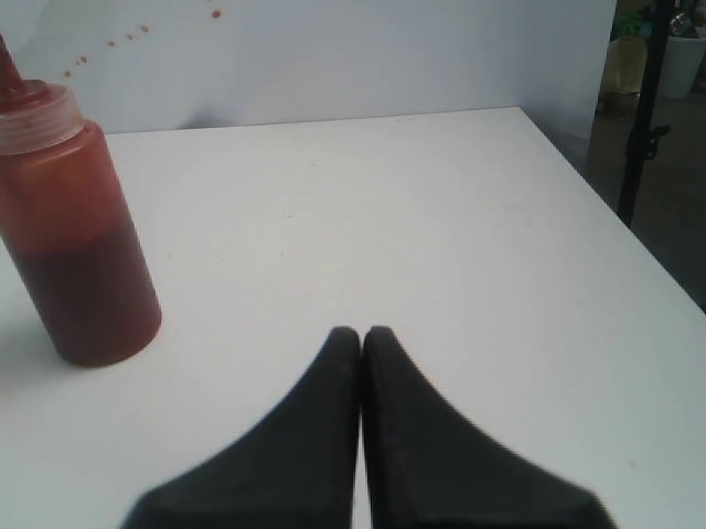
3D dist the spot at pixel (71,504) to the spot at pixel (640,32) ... 2804 millimetres.
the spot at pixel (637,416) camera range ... 314 millimetres.
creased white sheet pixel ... No creased white sheet in this image.
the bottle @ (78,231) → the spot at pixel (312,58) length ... 410 millimetres.
